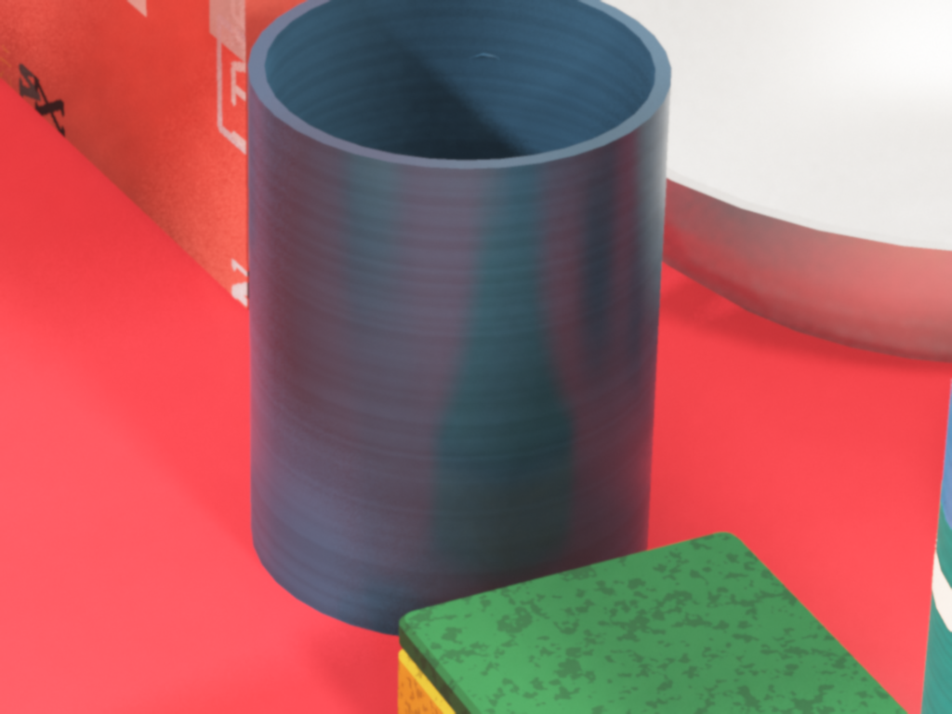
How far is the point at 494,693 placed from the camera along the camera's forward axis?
0.75m

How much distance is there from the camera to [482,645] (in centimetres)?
76.3

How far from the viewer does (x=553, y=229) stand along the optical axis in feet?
2.53

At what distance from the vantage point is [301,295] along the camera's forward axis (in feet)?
2.58

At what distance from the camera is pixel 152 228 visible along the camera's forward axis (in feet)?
3.09

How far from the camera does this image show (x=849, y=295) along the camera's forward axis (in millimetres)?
848

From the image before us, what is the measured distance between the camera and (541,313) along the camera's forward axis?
778 millimetres

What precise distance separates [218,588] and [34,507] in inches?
1.79

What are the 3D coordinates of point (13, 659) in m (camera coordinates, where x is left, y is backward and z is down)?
(0.085, -0.803, 0.056)

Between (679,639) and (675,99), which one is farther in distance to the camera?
(675,99)

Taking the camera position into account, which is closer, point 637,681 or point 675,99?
point 637,681

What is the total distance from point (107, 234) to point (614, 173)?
196 mm

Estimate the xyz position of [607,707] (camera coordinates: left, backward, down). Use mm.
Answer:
(-23, -748, 60)

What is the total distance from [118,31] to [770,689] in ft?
0.83

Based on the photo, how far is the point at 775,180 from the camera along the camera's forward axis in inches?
37.65

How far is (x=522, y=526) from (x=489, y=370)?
3.5 cm

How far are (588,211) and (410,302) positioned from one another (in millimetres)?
36

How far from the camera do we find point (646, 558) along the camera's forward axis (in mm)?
787

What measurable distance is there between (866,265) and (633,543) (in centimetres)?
7.1

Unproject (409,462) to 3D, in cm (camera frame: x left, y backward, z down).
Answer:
(1.2, -79.2, 1.9)
